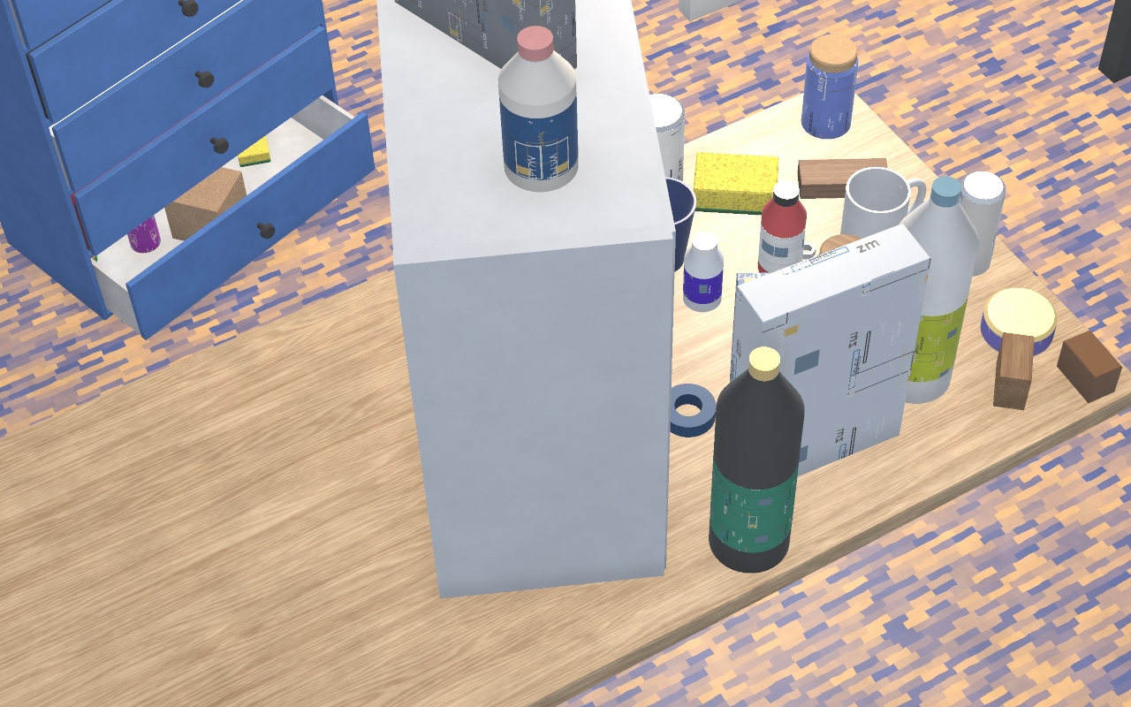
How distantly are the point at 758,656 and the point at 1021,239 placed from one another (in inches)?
37.90

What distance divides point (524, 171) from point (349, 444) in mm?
612

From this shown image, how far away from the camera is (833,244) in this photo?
7.306 ft

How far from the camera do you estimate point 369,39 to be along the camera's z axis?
3.729 meters

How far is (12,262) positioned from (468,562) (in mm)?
1653

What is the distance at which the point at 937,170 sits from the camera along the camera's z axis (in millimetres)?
3470

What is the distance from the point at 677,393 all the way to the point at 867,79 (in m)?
1.575

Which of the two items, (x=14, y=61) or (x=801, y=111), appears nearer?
(x=801, y=111)

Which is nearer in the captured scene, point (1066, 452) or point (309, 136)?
point (1066, 452)

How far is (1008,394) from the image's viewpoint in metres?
2.198

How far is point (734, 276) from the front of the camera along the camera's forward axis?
2.354m

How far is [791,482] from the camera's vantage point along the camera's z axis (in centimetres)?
198.2

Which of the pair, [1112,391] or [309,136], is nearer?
[1112,391]

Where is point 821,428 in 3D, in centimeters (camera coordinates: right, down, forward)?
(27.8, 8.1, 210.9)

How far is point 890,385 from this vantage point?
210.9 cm

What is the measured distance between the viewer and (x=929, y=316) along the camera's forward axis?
2105mm

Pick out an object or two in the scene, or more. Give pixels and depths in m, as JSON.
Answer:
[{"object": "box", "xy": [840, 338], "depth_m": 1.999}]

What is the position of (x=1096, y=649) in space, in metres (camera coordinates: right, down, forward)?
(0.778, 0.433, 2.843)
